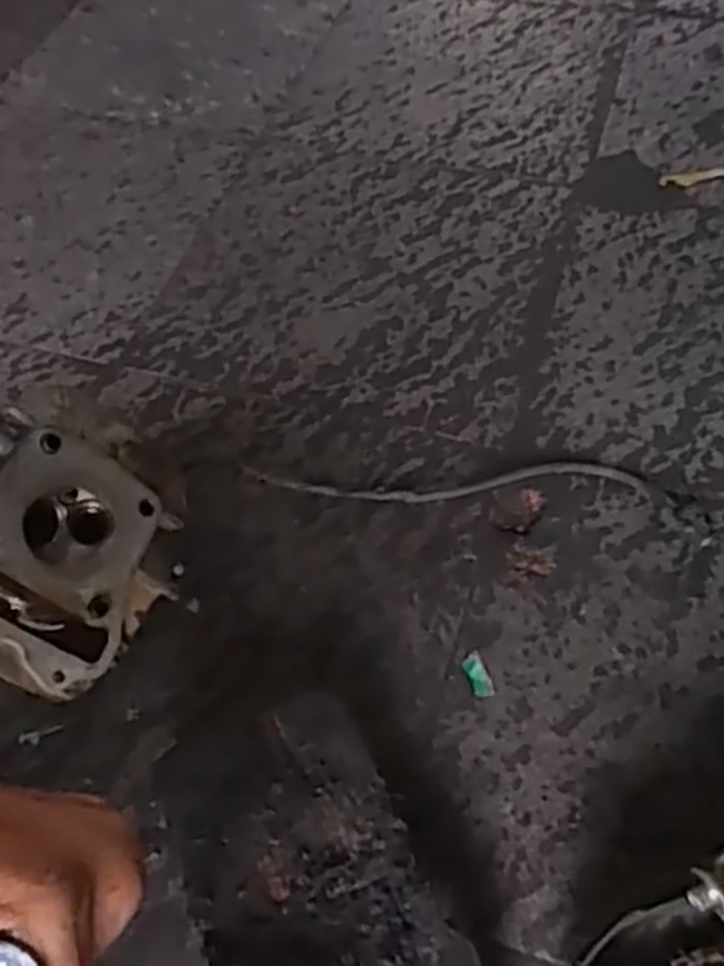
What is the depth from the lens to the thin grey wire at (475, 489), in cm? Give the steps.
Edges: (252, 477), (666, 486)
Actual size across the view ~ 26.9 cm
Apparent size = sqrt((666 - 252)**2 + (486 - 477)**2) = 414 px
Focal length ~ 940 px
Depth = focal length * actual size / apparent size = 940 * 26.9 / 414 = 61.1 cm
